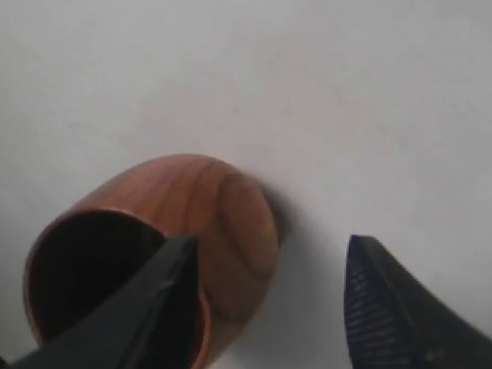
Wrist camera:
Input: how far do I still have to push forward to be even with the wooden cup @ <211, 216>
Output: 4.1 cm
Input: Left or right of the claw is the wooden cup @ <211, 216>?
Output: left
